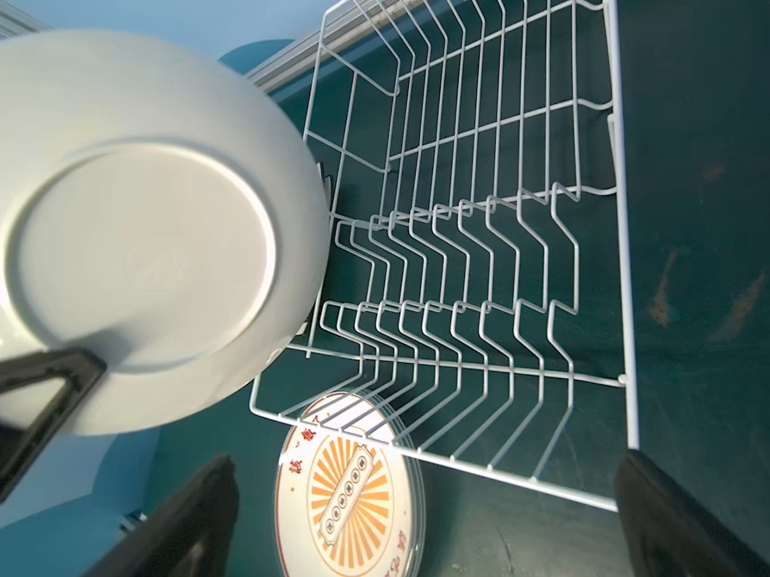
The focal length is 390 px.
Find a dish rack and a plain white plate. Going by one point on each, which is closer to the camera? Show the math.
Dish rack: pixel (466, 129), depth ≈ 43.4 cm
Plain white plate: pixel (92, 199), depth ≈ 17.9 cm
Depths: 17.9 < 43.4
Closer to the camera: plain white plate
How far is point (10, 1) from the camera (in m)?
0.622
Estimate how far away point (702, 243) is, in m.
0.286
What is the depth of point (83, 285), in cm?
18.4
